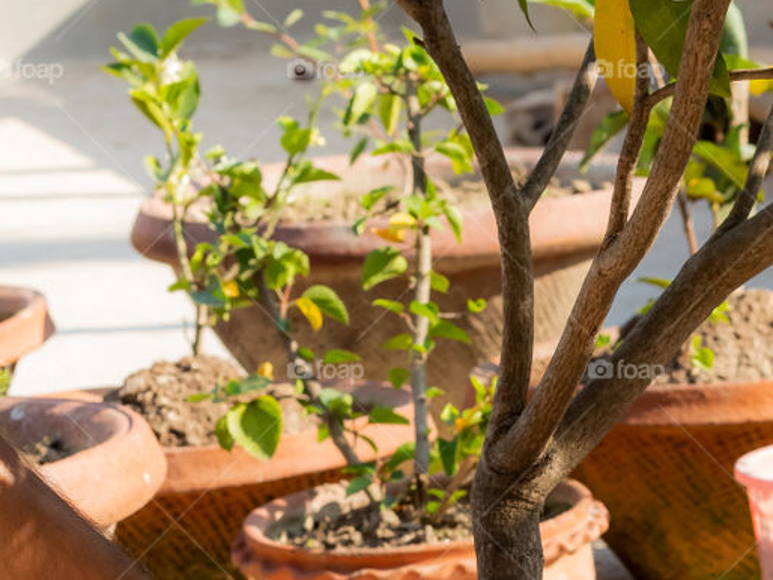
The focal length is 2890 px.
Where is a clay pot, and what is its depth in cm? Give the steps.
Pixel: (453, 259)
Edge pixels: (145, 254), (584, 271)
Apparent size = sqrt((584 - 145)^2 + (271 - 254)^2) = 439 px
Real size: about 42.7 cm
Depth = focal length * real size / apparent size = 2890 * 42.7 / 439 = 281.1 cm
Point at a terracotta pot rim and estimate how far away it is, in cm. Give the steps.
Pixel: (405, 555)
Edge pixels: (232, 555), (606, 523)
Apparent size = sqrt((606 - 232)^2 + (555 - 523)^2) = 375 px
Real size: about 30.1 cm
Depth = focal length * real size / apparent size = 2890 * 30.1 / 375 = 232.0 cm
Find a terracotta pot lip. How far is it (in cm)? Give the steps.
Pixel: (457, 248)
Edge pixels: (130, 238), (603, 223)
Apparent size = sqrt((603 - 130)^2 + (238 - 223)^2) = 473 px
Real size: about 45.6 cm
Depth = focal length * real size / apparent size = 2890 * 45.6 / 473 = 278.6 cm
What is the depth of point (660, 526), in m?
2.766
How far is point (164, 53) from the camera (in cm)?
254.1
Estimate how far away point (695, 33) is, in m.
1.583
